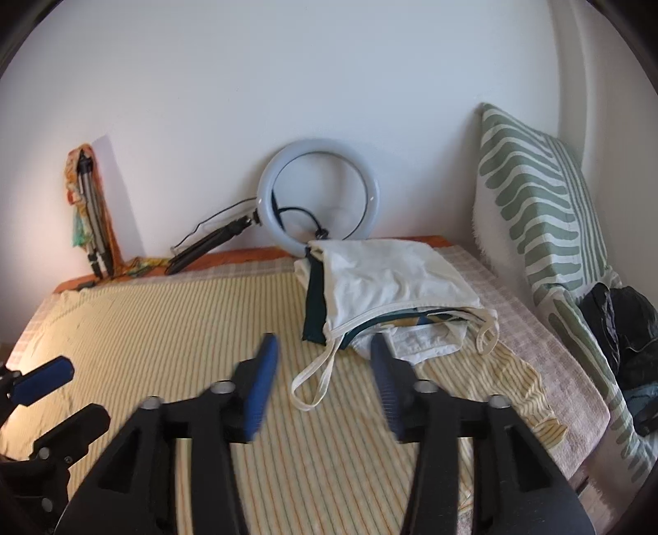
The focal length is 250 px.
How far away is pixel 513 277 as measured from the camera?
47.6 centimetres

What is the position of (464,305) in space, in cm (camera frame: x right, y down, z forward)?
(20.0, 4.6, 32.0)

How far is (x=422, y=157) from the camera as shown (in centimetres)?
52.8

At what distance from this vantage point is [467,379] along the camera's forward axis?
0.276 m

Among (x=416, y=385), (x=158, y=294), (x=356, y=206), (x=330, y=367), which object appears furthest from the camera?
(x=356, y=206)

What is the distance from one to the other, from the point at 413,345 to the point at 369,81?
0.505 meters

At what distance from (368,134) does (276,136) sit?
0.636 ft

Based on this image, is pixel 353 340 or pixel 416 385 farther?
pixel 353 340

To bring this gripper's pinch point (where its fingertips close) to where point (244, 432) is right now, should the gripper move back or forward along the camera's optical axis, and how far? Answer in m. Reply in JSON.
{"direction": "back", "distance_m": 0.063}

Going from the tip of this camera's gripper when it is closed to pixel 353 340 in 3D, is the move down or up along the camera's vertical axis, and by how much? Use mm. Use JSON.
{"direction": "down", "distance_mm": 47}

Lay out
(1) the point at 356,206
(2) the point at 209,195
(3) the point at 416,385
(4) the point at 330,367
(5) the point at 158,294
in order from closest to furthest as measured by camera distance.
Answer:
(3) the point at 416,385, (4) the point at 330,367, (5) the point at 158,294, (2) the point at 209,195, (1) the point at 356,206

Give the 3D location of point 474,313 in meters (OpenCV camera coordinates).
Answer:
(0.219, 0.059, 0.317)

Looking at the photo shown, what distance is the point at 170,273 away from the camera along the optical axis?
468mm

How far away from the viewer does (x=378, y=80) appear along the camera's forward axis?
1.345 ft

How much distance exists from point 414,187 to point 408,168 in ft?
0.172

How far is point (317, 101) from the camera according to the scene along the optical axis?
420 mm

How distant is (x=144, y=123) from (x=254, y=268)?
1.323 feet

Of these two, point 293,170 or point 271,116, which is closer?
point 271,116

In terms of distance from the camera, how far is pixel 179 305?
1.279ft

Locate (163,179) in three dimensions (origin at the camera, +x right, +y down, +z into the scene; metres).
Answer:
(-0.343, -0.201, 0.433)

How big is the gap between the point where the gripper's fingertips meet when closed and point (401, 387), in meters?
0.059

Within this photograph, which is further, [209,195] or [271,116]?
[209,195]

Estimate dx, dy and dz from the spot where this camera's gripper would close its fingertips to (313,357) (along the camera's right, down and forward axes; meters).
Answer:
(-0.014, 0.074, 0.188)

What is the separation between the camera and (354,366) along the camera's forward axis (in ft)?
1.000

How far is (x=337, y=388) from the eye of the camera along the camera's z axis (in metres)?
0.280

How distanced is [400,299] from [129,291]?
1.693ft

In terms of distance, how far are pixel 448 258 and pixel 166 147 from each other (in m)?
0.670
